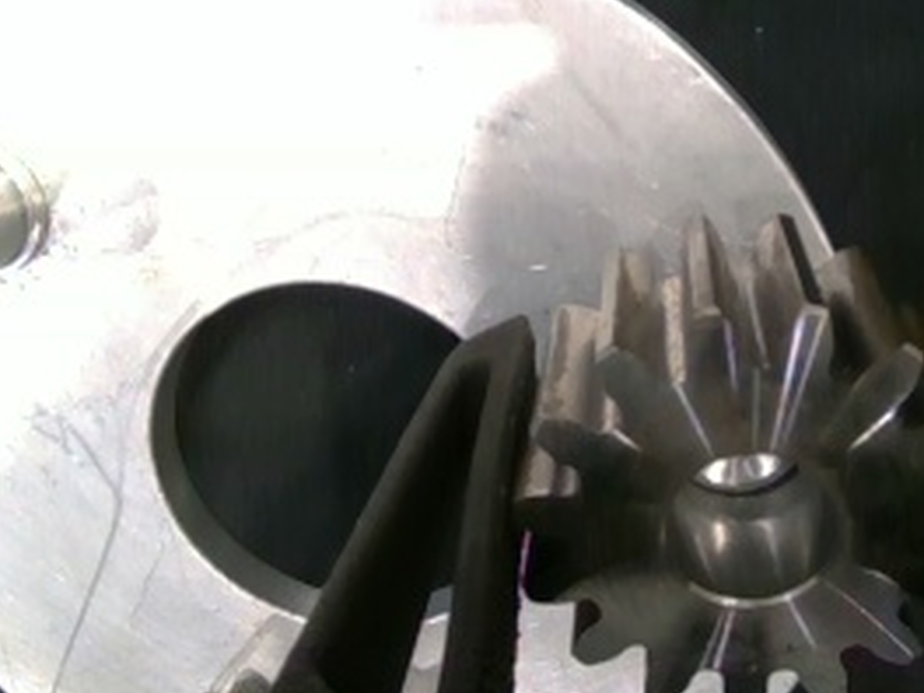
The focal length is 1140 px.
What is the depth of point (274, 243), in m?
0.140
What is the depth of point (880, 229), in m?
0.138
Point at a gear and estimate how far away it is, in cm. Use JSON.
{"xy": [726, 460], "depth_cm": 9.6}
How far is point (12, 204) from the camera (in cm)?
13.3
